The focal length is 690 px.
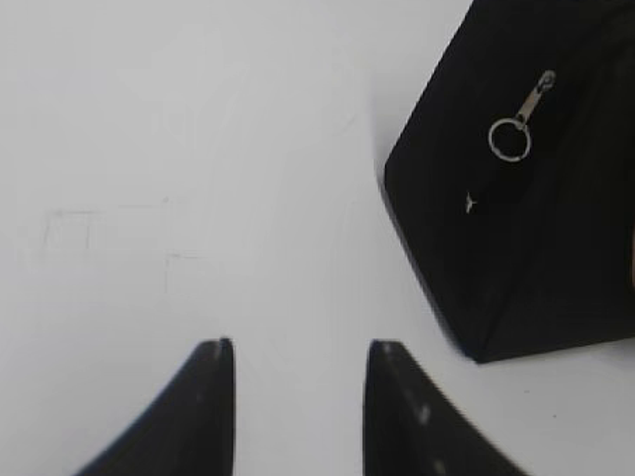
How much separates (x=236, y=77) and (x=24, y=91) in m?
0.168

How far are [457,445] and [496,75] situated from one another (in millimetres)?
296

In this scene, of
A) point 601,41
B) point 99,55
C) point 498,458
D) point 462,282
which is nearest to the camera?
point 498,458

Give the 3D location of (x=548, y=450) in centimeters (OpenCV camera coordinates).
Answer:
(12.4, 11.4, 38.4)

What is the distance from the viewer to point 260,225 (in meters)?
0.467

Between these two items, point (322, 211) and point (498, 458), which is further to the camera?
point (322, 211)

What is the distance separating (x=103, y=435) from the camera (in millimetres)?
362

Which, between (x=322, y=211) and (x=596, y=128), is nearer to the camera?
(x=596, y=128)

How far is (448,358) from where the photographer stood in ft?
1.359

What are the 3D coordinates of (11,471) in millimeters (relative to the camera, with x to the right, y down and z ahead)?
(-152, 116, 346)

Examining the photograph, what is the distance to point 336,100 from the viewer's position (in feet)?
1.849

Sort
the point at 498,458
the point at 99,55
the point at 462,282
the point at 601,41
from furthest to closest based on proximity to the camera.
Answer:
the point at 99,55, the point at 462,282, the point at 601,41, the point at 498,458

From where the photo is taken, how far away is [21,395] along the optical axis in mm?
372

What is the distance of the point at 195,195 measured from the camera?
0.479 m

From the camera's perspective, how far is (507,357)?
40.3cm

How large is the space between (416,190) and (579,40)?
15.9 centimetres

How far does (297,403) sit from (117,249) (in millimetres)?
155

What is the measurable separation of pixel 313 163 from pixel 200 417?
1.411ft

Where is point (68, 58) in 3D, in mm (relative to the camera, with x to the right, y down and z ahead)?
(-209, -151, 567)

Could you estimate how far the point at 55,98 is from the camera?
532 millimetres

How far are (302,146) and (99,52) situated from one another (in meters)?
0.202

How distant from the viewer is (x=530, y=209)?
34.5 cm

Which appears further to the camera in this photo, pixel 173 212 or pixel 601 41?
pixel 173 212
